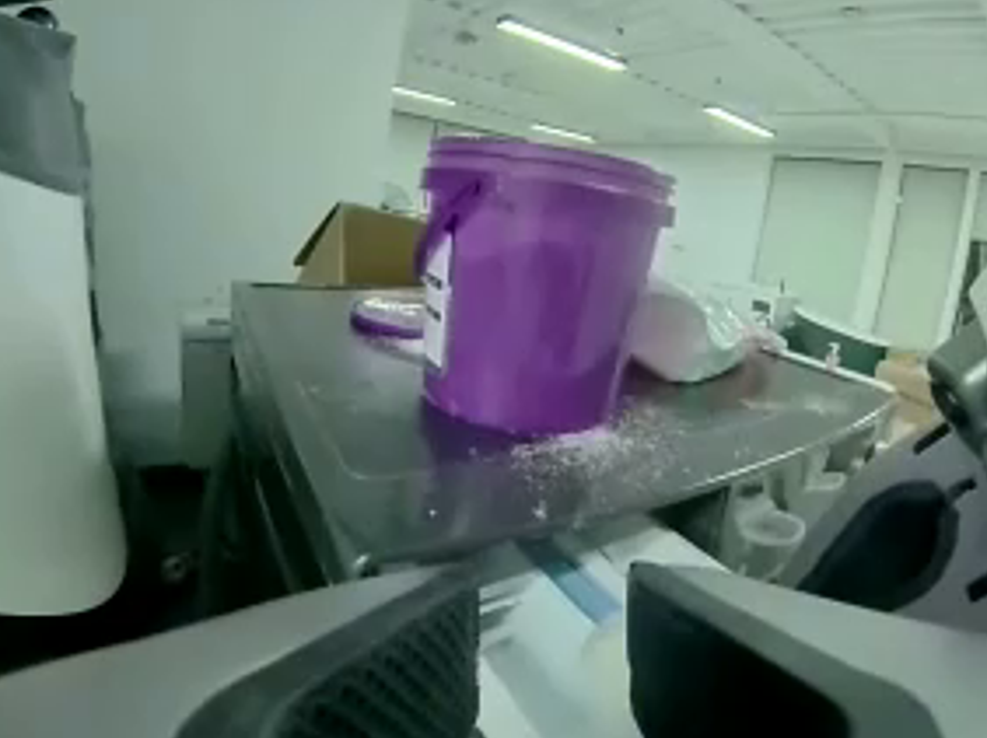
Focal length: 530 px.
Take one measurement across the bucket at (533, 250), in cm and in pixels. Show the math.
Physical span ≈ 13.3 cm
Edge pixels: (419, 272), (633, 306)
Apparent span = √((633 - 419)² + (306 - 272)²) = 217 px
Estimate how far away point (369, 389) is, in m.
0.34
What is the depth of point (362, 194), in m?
1.75
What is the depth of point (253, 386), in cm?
36.4
